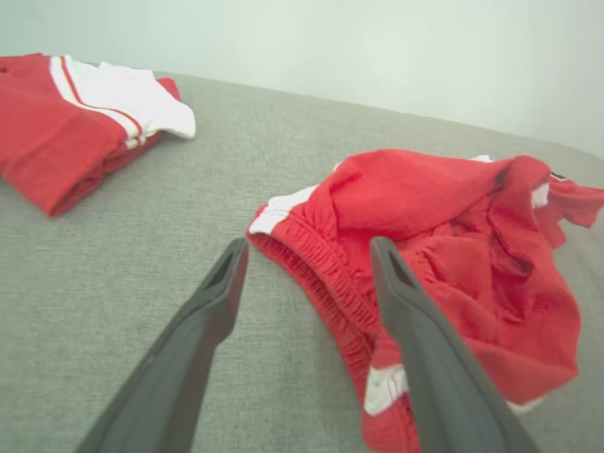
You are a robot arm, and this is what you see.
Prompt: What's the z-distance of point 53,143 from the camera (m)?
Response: It's roughly 0.173 meters from the lens.

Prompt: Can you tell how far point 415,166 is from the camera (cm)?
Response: That's 21.5 centimeters.

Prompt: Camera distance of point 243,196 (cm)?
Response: 22.6 centimeters, roughly.

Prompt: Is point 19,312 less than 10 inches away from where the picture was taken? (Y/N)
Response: Y.

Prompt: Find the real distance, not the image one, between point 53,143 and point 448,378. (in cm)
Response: Just about 22.2 centimeters.

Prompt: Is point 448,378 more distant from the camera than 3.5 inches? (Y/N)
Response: N.

